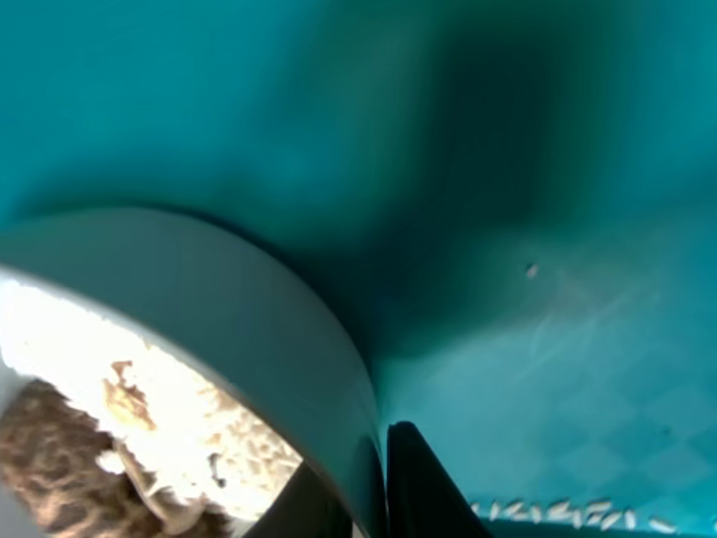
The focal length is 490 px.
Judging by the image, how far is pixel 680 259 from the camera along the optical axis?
0.275 feet

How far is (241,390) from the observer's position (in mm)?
69

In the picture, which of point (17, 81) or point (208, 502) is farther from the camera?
point (208, 502)

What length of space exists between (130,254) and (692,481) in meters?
0.129

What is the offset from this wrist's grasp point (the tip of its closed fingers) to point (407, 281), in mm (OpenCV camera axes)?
(8, -32, 4)

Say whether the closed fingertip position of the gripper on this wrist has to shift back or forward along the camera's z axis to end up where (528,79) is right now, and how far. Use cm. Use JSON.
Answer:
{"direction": "back", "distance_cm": 1.9}

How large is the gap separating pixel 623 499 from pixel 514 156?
3.59 inches

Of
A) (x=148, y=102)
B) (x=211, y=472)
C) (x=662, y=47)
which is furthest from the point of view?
(x=211, y=472)

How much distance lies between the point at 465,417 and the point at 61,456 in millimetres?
98

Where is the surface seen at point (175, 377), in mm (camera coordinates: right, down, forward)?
(-40, 24, 106)

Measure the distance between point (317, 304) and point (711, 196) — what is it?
73 millimetres

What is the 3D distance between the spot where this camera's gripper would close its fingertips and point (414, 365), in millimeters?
21

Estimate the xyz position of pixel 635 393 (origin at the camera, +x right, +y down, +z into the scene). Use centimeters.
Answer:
(5.9, 2.6, 10.0)

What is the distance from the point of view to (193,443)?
0.112m

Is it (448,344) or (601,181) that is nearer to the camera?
(601,181)

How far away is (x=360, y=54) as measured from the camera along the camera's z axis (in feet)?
0.261

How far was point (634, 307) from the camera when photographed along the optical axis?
3.56 inches

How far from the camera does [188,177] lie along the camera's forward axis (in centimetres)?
9.6

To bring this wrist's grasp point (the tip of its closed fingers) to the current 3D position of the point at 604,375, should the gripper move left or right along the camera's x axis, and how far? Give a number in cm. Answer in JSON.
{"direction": "right", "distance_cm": 4.9}

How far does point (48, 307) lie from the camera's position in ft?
0.364

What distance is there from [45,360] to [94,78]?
68 mm

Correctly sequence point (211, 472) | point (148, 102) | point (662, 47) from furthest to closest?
point (211, 472) → point (148, 102) → point (662, 47)

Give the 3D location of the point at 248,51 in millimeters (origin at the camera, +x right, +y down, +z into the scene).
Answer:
(-19, -37, 83)

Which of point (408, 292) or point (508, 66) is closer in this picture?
point (508, 66)

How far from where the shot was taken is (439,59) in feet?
0.254

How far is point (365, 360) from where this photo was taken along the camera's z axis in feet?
0.363

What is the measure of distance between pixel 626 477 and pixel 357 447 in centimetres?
7.3
